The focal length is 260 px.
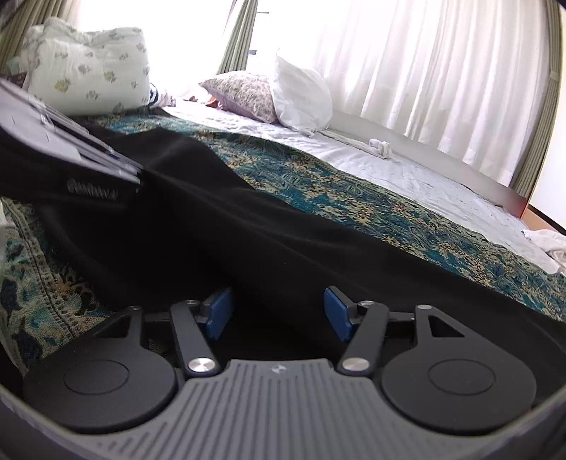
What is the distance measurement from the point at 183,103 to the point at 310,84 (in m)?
0.632

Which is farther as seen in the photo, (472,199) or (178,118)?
(472,199)

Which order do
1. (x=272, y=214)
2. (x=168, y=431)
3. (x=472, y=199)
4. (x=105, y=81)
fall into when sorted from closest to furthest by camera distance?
(x=168, y=431) < (x=272, y=214) < (x=105, y=81) < (x=472, y=199)

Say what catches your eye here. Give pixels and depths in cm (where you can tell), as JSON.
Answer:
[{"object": "floral pillow", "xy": [88, 71], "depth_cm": 48.9}, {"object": "black fabric", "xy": [283, 247]}]

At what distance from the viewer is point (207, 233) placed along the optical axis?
0.463 feet

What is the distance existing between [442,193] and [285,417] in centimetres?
105.2

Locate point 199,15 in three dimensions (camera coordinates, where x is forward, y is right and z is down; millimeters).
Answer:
(1408, -579, -1520)

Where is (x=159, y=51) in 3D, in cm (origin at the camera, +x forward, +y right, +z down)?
(131.0, -77.5, -112.0)

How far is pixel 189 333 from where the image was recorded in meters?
0.071

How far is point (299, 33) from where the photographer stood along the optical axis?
1.481 m

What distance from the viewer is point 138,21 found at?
1.109m

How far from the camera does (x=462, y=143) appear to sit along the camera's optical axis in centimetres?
134.8

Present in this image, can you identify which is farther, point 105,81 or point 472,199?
point 472,199

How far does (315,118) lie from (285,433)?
124.4 cm

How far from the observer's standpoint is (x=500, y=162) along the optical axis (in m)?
1.256

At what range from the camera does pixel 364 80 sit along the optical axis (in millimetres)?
1470

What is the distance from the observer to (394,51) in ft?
4.312

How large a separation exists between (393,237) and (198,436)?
1.197ft
